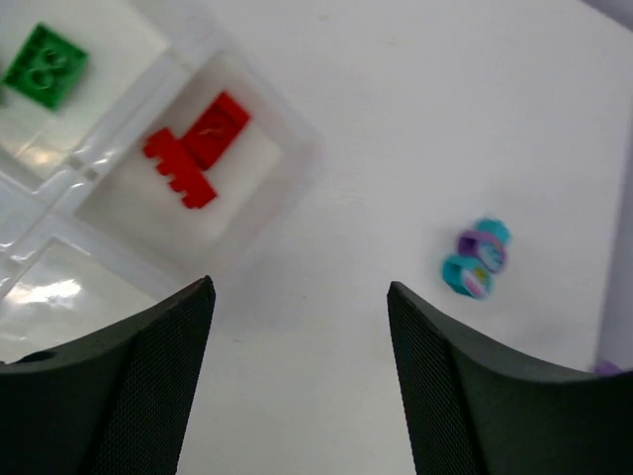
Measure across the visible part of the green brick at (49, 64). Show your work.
Actual size ≈ 4.6 cm
Endpoints: (28, 97), (66, 39)
Apparent size = √((66 - 28)² + (97 - 39)²) = 69 px
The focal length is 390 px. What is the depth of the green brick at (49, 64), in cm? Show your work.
Depth = focal length × actual size / apparent size = 390 × 4.6 / 69 = 26.0 cm
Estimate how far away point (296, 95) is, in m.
0.360
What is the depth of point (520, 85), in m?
0.505
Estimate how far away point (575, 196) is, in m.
0.595
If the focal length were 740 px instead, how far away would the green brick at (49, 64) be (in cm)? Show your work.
Depth = focal length × actual size / apparent size = 740 × 4.6 / 69 = 49.3 cm
